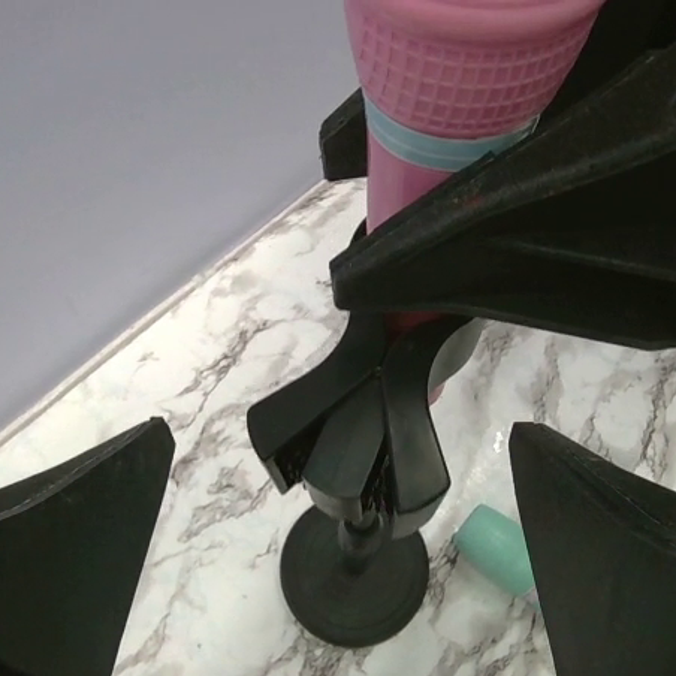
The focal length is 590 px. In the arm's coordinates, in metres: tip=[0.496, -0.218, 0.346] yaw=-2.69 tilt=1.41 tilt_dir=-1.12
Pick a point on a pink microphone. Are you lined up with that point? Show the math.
Pink microphone: at (459, 75)
Going straight down, the gripper lands at: (343, 439)
Offset right in the picture ≈ 0.019 m
Offset up in the picture ≈ 0.026 m
Picture right, in the arm's axes = (cos(yaw), sin(yaw)) = (cos(-2.69), sin(-2.69)) = (-0.900, -0.436)
Picture up, in the arm's axes = (-sin(yaw), cos(yaw)) = (0.436, -0.900)
Move = offset right * picture right + offset up * picture up = 0.019 * (-0.900, -0.436) + 0.026 * (0.436, -0.900) = (-0.006, -0.032) m
New position = tip + move = (0.496, -0.218) + (-0.006, -0.032) = (0.490, -0.250) m
Distance to move = sqrt((-0.006)^2 + (-0.032)^2) = 0.033 m
Lined up (within 0.02 m)? 0.033 >= 0.02, so no
